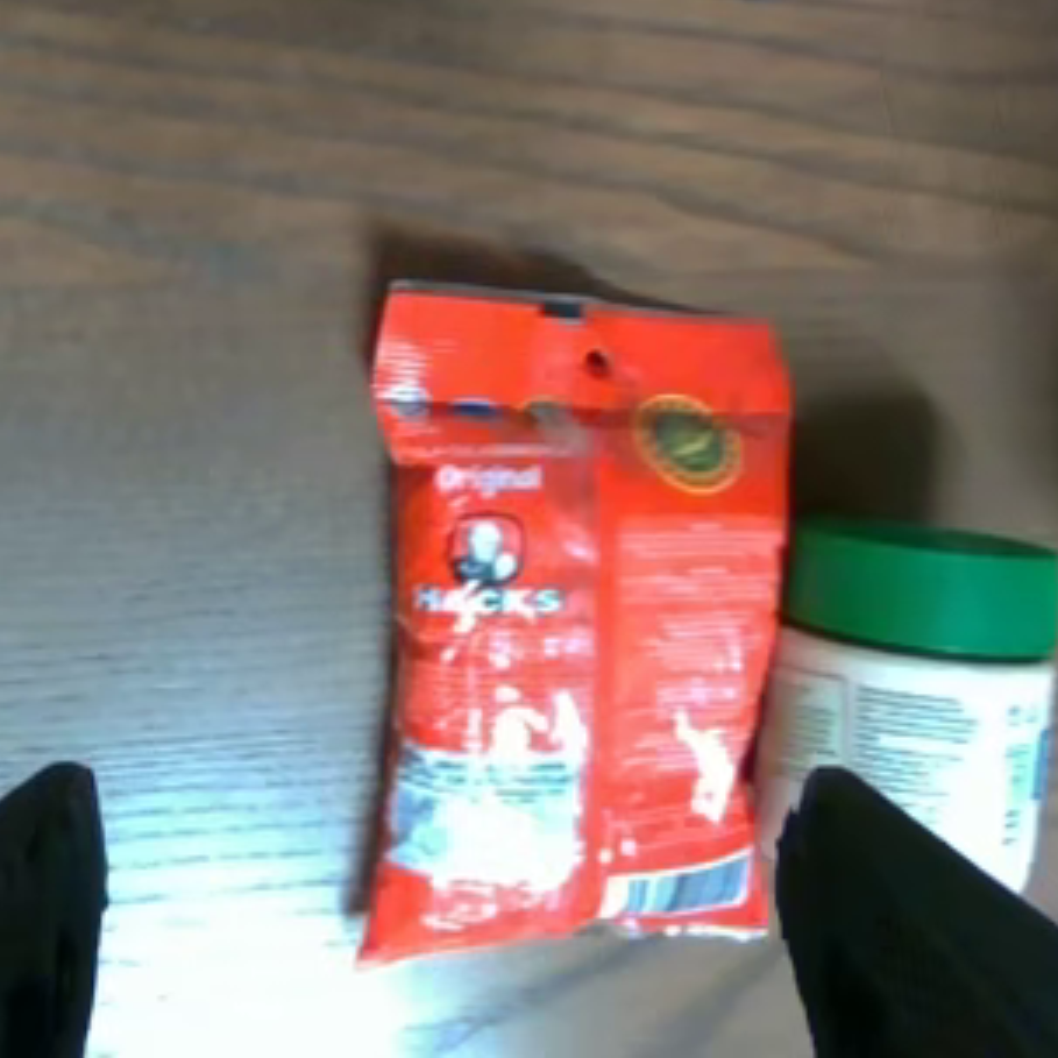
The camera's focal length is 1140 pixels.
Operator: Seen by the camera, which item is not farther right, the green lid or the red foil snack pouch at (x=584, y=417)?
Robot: the red foil snack pouch
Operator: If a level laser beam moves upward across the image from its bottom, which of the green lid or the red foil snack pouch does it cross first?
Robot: the green lid
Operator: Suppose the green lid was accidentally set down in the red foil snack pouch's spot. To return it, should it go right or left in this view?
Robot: right
